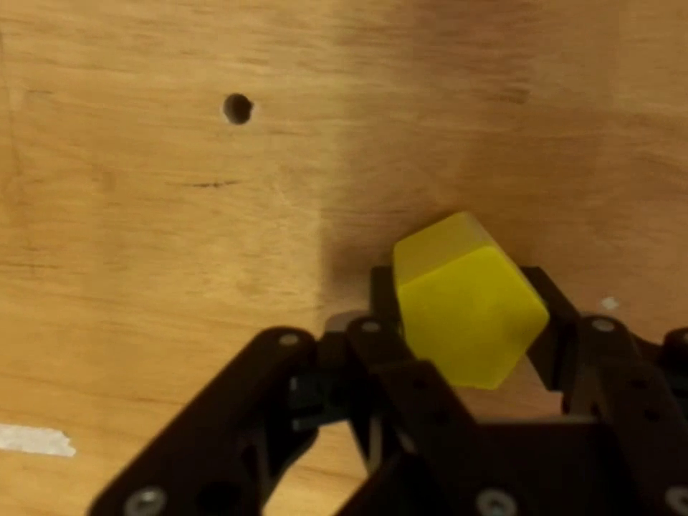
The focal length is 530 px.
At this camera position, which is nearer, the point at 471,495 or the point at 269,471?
the point at 471,495

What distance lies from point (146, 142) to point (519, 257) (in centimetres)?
13.0

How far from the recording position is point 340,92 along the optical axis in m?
0.165

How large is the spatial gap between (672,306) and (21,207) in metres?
0.228

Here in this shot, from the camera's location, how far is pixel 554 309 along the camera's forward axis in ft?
0.449

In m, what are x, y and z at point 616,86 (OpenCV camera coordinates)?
(0.080, -0.050, 0.150)

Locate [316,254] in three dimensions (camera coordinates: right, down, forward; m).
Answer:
(-0.009, -0.001, 0.182)

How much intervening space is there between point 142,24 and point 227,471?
14.5 cm

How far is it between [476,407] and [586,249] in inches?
2.69

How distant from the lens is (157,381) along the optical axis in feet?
0.683

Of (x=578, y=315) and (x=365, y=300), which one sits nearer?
(x=578, y=315)

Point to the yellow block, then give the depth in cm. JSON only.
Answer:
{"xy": [474, 316], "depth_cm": 13.7}

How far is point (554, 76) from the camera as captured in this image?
0.501 feet

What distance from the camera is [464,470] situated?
0.236 ft

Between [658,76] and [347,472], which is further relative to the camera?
[347,472]

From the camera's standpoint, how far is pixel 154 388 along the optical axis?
0.209 metres

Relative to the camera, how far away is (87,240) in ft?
0.642

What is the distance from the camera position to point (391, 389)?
0.093m
